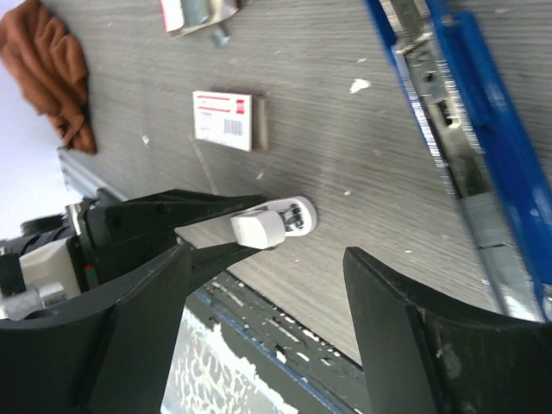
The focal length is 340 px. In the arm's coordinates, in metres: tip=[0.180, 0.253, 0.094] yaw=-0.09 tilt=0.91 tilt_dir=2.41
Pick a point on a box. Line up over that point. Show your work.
Box: at (228, 120)
Spot straight below the gripper: (367, 205)
Gap right in the picture ≈ -0.104 m
Gap up in the picture ≈ 0.043 m
Picture right, in the arm's axes = (cos(yaw), sin(yaw)) = (cos(-0.09), sin(-0.09)) = (0.996, -0.090)
Picture up, in the arm's axes = (-sin(yaw), cos(yaw)) = (0.090, 0.996)
Move = gap right × picture right + gap up × picture up = -0.104 × (0.996, -0.090) + 0.043 × (0.090, 0.996) = (-0.100, 0.052) m
Goal = tip + move = (0.180, 0.253) + (-0.100, 0.052) = (0.080, 0.305) m
Length of the move = √((-0.100)² + 0.052²) = 0.113 m
Lined up before moving (within 0.02 m)? 0.113 ≥ 0.02, so no
